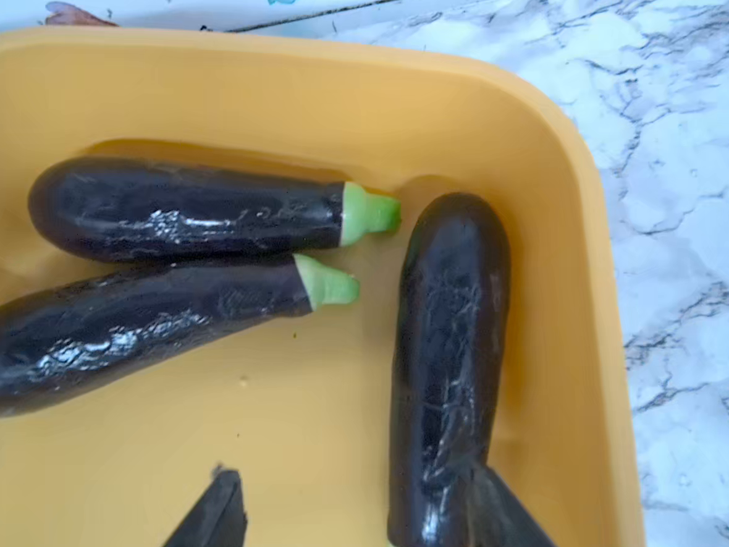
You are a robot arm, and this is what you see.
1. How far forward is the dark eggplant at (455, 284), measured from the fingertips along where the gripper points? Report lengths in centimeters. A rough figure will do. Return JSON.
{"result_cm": 8}
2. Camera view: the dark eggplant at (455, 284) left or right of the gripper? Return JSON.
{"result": "right"}
